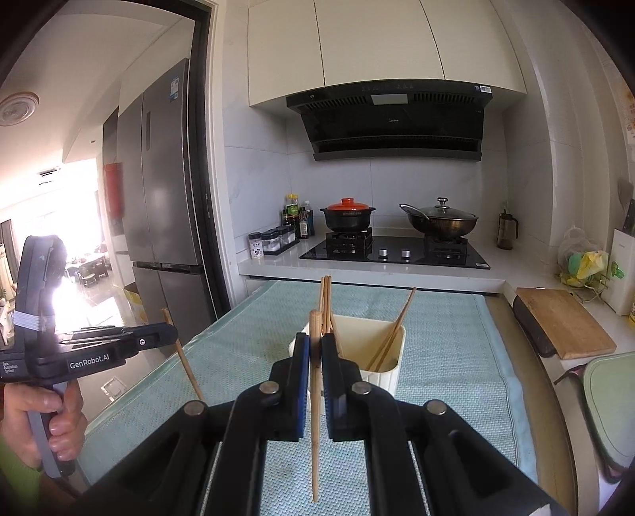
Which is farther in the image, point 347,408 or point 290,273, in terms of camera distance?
point 290,273

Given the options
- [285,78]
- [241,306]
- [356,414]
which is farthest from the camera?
[285,78]

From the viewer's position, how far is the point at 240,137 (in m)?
0.928

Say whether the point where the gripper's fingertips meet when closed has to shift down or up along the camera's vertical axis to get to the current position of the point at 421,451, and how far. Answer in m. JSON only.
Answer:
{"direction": "down", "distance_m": 0.019}

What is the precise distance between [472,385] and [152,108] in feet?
5.478

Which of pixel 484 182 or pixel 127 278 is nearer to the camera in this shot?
pixel 484 182

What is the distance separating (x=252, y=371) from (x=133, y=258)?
4.736ft

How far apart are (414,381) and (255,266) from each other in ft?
2.489

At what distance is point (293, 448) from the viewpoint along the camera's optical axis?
299mm

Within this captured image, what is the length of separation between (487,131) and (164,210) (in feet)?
5.684

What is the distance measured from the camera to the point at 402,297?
2.359ft

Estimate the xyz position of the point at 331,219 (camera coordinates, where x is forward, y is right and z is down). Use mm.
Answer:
(1060, 78, -244)

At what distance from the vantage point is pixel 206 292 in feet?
3.501

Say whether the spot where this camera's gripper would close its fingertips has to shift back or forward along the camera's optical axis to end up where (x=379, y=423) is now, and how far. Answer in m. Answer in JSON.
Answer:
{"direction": "back", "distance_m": 0.068}

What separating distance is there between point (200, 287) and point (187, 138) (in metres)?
0.691

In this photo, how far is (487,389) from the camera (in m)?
0.334

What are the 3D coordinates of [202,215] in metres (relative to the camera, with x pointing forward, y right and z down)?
(0.909, -0.456, -0.241)

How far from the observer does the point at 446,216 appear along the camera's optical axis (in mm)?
812

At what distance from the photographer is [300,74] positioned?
803 millimetres

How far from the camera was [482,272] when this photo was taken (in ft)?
2.306

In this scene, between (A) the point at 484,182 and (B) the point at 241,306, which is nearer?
(B) the point at 241,306

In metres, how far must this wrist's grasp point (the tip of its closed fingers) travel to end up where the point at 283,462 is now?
0.282

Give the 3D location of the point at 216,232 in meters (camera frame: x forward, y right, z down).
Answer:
(0.912, -0.388, -0.168)

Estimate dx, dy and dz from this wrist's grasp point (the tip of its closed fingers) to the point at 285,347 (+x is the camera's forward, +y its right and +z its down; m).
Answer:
(0.424, -0.066, 0.134)

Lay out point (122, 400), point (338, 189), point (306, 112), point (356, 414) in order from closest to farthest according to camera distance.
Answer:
point (356, 414) < point (122, 400) < point (306, 112) < point (338, 189)

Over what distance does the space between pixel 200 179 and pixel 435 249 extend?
3.257 feet

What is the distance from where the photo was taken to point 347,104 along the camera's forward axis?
2.974 feet
